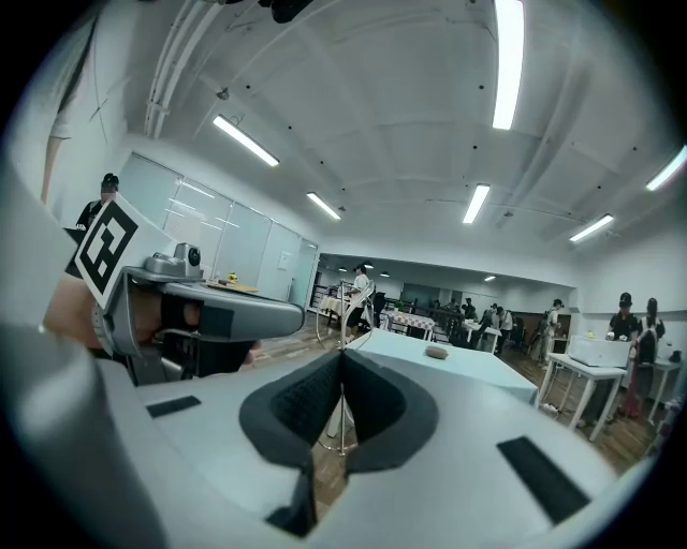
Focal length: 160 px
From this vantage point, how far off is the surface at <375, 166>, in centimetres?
299 centimetres.
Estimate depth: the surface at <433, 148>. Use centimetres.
213 centimetres.
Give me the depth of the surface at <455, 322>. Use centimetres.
442 centimetres.
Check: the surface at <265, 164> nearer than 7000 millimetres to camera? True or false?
True.
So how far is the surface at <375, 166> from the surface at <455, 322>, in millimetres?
4985 millimetres.
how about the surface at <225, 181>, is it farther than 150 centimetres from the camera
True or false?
True.
